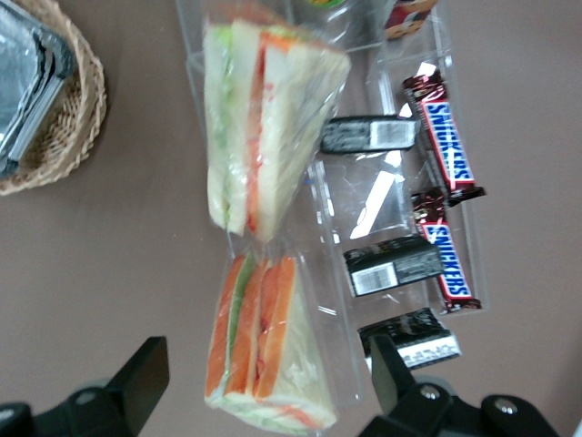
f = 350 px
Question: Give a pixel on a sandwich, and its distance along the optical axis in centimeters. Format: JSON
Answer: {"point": [260, 350], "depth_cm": 19.0}

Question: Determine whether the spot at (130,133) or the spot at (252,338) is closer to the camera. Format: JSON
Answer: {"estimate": "spot at (252,338)"}

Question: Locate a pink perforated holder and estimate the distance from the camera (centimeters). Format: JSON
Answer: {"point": null, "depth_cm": null}

